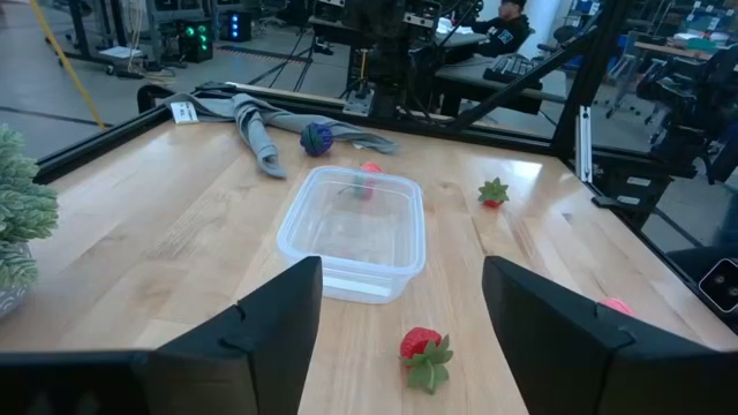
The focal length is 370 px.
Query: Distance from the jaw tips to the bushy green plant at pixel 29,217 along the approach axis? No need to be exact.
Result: Something like 5 in.
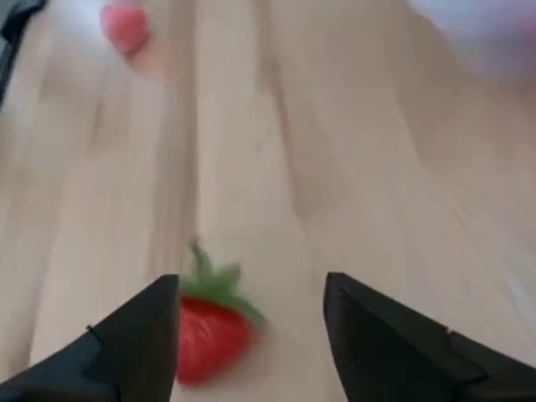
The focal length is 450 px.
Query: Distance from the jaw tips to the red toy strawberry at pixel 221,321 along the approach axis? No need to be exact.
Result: Something like 1 in.
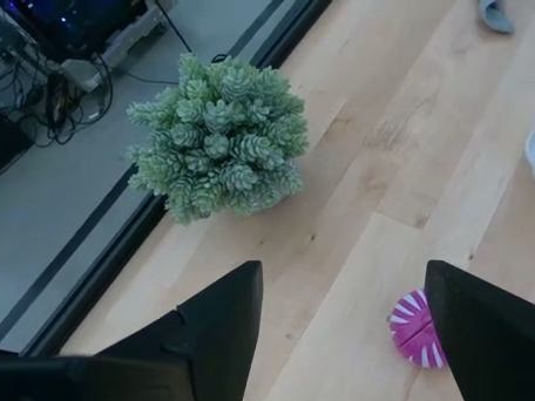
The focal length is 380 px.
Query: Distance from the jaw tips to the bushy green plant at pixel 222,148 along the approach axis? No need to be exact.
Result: Something like 7 in.
